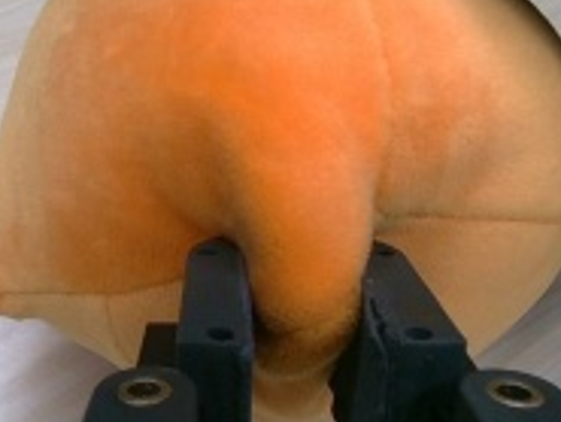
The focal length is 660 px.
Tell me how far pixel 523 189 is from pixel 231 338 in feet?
0.257

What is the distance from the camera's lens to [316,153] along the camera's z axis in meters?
0.093

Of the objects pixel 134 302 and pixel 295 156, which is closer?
pixel 295 156

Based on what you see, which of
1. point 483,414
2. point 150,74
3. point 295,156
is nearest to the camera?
point 483,414

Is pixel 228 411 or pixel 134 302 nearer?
pixel 228 411

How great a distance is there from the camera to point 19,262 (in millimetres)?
136

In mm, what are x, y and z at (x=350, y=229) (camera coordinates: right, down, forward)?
(9, 3, 93)

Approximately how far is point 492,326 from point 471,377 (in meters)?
0.076

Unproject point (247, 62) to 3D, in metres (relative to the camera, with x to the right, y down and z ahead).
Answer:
(-0.006, -0.025, 0.112)

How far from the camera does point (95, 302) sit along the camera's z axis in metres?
0.133

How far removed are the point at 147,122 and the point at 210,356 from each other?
4.7 cm

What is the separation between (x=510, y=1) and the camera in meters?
0.119

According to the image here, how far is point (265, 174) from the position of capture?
0.091 metres

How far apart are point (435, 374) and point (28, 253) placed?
0.296ft

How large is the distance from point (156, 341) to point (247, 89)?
0.149 feet

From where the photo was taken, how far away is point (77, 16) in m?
0.106

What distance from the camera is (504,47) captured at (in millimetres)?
112

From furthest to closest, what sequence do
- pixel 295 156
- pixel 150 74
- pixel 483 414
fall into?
pixel 150 74 > pixel 295 156 > pixel 483 414

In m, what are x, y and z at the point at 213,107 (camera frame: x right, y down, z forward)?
(-0.012, -0.017, 0.112)

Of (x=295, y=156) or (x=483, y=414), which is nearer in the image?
(x=483, y=414)

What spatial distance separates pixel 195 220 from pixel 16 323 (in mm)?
106

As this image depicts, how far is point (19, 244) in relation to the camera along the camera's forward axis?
0.133 metres

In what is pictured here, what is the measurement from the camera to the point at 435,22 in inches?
4.80
